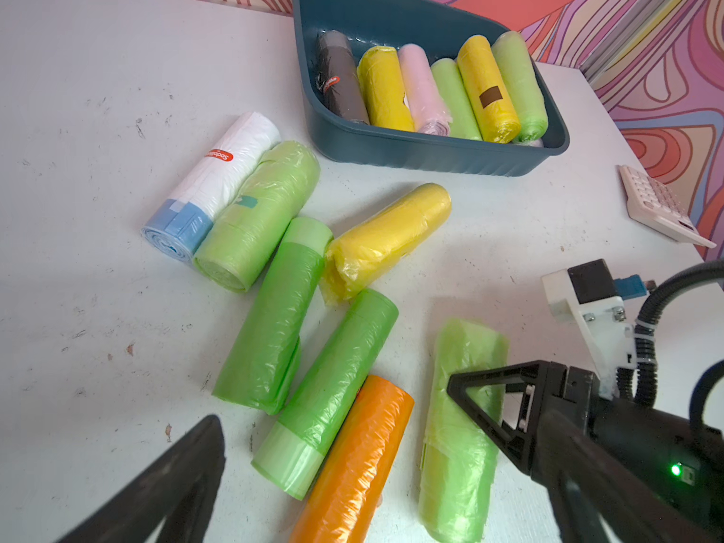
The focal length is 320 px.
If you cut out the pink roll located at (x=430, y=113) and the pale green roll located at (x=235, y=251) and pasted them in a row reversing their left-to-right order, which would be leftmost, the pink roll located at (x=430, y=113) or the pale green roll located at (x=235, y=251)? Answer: the pink roll
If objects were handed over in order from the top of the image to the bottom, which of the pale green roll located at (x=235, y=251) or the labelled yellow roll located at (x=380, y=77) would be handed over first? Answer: the labelled yellow roll
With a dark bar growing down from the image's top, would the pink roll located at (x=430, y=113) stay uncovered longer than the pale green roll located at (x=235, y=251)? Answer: no
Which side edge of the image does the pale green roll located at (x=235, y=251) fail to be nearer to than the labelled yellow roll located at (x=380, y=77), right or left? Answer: right
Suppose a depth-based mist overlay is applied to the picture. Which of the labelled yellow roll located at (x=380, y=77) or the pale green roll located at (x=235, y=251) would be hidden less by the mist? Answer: the pale green roll
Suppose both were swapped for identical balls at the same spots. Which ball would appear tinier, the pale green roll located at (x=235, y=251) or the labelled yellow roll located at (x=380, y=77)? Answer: the labelled yellow roll
